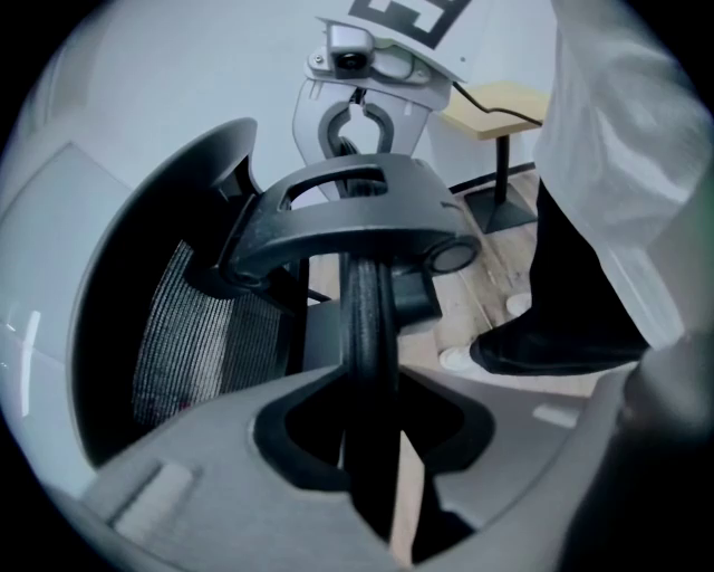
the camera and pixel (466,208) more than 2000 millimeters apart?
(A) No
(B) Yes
A

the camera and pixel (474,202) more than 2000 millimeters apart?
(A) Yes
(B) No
B

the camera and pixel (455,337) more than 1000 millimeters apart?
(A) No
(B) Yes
A

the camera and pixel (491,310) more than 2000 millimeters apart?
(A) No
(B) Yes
A

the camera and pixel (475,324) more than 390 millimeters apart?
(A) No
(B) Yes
B

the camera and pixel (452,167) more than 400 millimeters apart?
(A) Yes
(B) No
A

